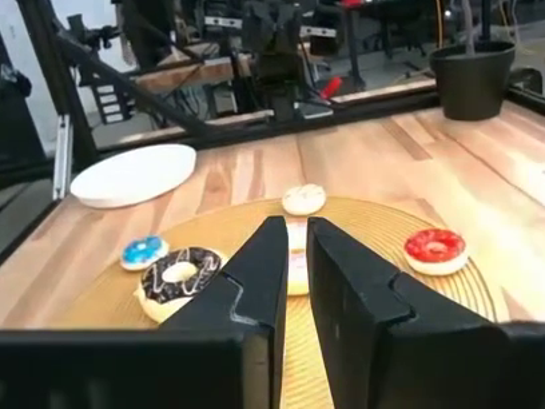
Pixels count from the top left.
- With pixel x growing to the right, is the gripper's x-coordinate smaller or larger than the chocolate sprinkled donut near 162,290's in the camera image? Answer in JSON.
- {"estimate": "larger"}
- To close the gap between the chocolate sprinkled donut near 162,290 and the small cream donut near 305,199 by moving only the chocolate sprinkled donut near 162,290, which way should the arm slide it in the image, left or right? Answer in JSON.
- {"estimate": "right"}
